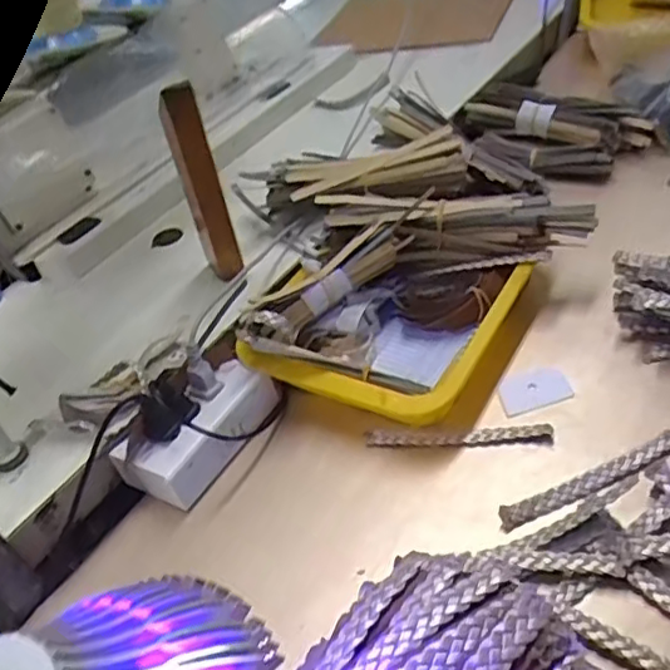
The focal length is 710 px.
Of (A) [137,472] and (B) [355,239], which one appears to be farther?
(B) [355,239]

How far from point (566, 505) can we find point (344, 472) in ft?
0.500

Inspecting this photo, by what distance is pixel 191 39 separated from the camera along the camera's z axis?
36.21 inches

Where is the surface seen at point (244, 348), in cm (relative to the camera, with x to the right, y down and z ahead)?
(-7.1, 1.0, 55.9)

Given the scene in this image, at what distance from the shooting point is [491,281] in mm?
614

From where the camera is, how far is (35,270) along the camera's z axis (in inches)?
28.98

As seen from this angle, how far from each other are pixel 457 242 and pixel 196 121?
24.0 cm

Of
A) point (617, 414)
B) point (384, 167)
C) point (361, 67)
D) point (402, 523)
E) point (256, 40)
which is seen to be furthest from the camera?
point (256, 40)

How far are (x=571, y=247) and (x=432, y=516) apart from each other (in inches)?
10.53

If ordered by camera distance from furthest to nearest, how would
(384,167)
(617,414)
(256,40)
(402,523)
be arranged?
(256,40)
(384,167)
(617,414)
(402,523)

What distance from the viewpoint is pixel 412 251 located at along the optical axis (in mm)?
633

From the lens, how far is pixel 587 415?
0.519 meters

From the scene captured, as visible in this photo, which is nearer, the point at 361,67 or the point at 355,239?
the point at 355,239

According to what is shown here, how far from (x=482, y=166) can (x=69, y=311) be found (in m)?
0.443

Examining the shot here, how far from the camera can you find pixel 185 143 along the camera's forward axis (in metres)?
0.579

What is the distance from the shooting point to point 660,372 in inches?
21.00

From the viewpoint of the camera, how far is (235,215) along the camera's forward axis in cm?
73.3

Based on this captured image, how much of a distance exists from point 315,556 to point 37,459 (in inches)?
9.06

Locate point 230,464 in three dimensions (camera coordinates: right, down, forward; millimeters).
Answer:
(-78, 97, 529)

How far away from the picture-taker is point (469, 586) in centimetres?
30.7

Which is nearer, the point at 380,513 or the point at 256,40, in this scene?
the point at 380,513

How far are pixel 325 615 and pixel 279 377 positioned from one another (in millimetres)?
182

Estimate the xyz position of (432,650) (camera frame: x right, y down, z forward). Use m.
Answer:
(0.037, 0.122, 0.274)
